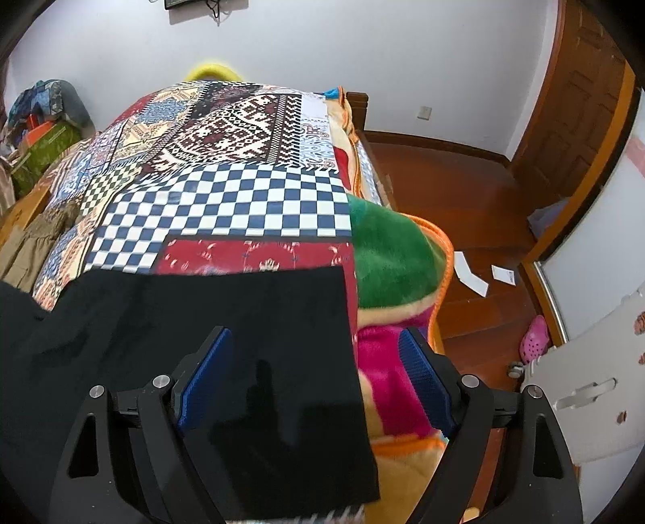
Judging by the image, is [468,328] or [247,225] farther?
[468,328]

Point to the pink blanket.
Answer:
(383, 362)

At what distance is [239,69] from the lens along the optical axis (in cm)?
96.0

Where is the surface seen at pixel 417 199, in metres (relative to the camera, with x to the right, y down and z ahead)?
(0.496, -0.336, 1.120)

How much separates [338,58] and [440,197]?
0.930 meters

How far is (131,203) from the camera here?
0.766 ft

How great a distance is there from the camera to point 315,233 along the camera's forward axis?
0.793 ft

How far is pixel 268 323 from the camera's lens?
17.7 centimetres

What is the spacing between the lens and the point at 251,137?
13.54 inches

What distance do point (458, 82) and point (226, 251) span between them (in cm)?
169.0

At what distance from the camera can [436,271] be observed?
233 mm

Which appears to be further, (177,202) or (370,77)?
(370,77)

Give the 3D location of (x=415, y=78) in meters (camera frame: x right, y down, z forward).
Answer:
(0.574, -1.104, 1.051)

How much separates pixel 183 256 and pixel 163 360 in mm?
102

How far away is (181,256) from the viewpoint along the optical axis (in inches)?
8.34

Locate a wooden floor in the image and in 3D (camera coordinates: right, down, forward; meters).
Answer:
(464,210), at (0.767, -0.301, 1.105)

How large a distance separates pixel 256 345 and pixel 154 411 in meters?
0.114

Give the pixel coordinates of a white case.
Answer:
(596,362)

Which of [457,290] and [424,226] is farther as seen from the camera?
[457,290]

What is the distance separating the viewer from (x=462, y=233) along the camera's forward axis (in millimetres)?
1009
